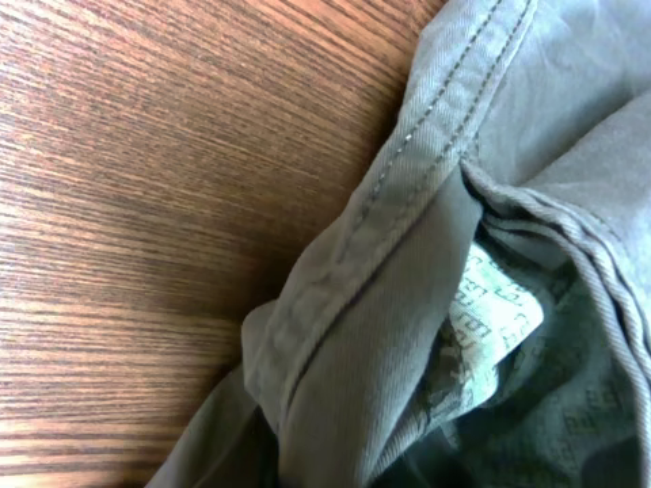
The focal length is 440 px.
Operator: Which has the lower depth value, point (342, 148) or point (403, 286)? Reply in plain English.
Robot: point (403, 286)
Operator: Is point (178, 297) more distant from the camera than 200 mm?
Robot: No.
Operator: Which one is closer to the lens, point (331, 23) or point (604, 80), in this image? Reply in plain English.
Robot: Point (331, 23) sits closer.
Operator: Tell me whether point (195, 61) is closer to the camera than point (313, 420).
Robot: No.
Operator: dist point (195, 61) to point (342, 148) (mm)? Reply in plain English.
Robot: roughly 50 mm
Operator: how far between point (313, 420) and point (178, 297)
I need it in mm. Reply in plain English.
Robot: About 63 mm apart.
